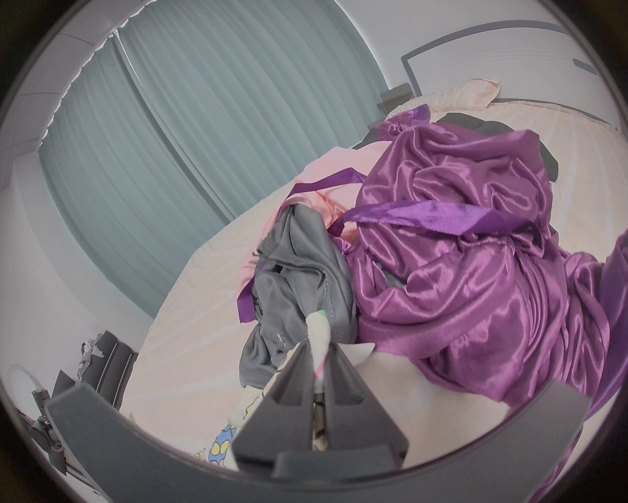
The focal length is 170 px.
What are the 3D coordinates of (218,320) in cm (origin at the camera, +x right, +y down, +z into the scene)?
(-15.8, 11.5, 25.0)

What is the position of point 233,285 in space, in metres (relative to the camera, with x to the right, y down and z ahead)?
(-0.158, 0.068, 0.315)

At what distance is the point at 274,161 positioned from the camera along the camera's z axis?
46.00 inches

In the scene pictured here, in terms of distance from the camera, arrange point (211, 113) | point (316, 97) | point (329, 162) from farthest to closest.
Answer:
point (316, 97), point (211, 113), point (329, 162)

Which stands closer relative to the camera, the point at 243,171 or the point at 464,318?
the point at 464,318

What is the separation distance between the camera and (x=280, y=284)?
0.14m

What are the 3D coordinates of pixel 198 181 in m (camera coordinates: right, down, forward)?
(-0.879, -0.531, 1.087)

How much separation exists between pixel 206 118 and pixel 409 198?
1452mm

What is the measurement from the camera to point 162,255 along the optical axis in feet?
4.09

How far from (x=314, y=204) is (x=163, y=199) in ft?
5.08

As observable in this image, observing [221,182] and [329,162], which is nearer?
[329,162]

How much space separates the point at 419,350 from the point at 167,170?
63.90 inches

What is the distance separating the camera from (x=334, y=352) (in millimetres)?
73

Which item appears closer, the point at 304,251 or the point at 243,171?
the point at 304,251

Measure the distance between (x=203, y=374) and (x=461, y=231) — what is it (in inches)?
12.14

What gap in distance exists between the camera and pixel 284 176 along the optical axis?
123.9 centimetres

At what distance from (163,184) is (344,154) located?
152.3 cm

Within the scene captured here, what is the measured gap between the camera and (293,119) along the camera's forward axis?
1060 mm

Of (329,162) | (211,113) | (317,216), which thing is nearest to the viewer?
(317,216)

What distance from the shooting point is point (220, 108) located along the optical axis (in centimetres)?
87.9

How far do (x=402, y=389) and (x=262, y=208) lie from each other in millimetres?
782

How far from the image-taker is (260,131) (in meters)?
1.04

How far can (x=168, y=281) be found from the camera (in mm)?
1368
